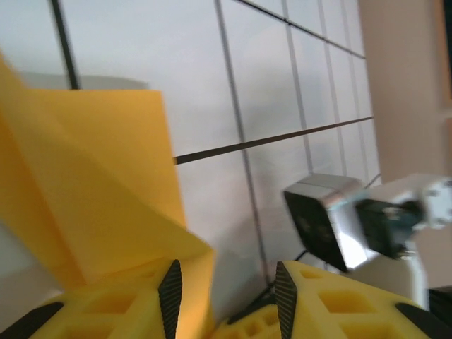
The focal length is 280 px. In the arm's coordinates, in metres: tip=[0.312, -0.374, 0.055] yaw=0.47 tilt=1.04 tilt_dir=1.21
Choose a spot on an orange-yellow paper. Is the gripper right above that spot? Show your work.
Orange-yellow paper: at (90, 199)
Going straight down, the gripper lands at: (173, 264)
Offset right in the image ≈ -0.030 m
Offset up in the image ≈ 0.024 m
Image right, in the arm's axes = (cos(yaw), sin(yaw)) = (cos(0.47), sin(0.47)) = (0.892, 0.453)
Image up, in the arm's axes = (-sin(yaw), cos(yaw)) = (-0.453, 0.892)
Move = offset right × image right + offset up × image up = -0.030 × (0.892, 0.453) + 0.024 × (-0.453, 0.892) = (-0.038, 0.008) m
Target = tip + move = (0.312, -0.374) + (-0.038, 0.008) = (0.274, -0.366) m
Length of the move = √((-0.038)² + 0.008²) = 0.039 m
Lined up (within 0.02 m)? 0.039 ≥ 0.02, so no
